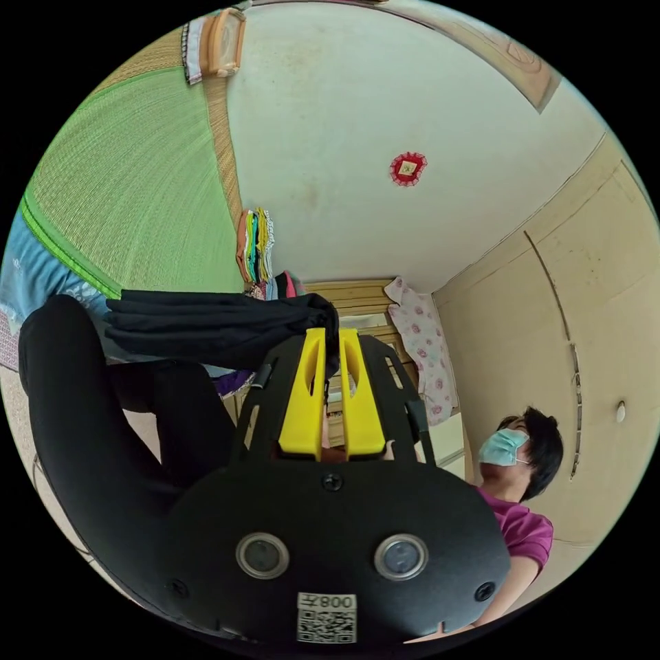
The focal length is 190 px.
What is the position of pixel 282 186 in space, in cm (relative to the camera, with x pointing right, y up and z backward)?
(-35.3, 104.4, -109.1)

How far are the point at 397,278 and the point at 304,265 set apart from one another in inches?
53.80

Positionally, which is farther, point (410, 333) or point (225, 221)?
point (410, 333)

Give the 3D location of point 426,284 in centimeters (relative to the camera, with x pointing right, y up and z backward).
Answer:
(163.5, 90.2, -307.5)

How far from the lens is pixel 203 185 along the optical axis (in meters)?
0.508

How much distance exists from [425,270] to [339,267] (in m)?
1.366

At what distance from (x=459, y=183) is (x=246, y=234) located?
1768 mm

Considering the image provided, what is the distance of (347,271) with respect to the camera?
2.361 metres

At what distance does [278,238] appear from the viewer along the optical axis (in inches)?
63.24

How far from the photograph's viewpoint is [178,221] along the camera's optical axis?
1.300ft

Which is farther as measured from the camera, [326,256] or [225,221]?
[326,256]

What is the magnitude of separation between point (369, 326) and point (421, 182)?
1.701m

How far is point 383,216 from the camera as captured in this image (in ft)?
5.016

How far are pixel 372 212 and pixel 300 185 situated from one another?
688mm

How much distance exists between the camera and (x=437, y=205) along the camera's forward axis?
1.410m

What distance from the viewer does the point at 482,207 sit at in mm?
1363

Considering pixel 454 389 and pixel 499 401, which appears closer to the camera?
pixel 499 401

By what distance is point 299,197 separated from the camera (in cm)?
121.8

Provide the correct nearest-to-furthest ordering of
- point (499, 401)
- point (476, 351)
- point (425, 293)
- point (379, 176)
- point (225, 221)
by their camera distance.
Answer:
1. point (225, 221)
2. point (379, 176)
3. point (499, 401)
4. point (476, 351)
5. point (425, 293)

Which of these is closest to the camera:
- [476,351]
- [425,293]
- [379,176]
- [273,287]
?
[379,176]

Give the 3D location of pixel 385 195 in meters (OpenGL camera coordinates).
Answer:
(0.428, 1.138, -1.296)

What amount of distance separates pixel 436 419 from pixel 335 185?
267.1 centimetres

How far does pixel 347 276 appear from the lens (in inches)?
96.21
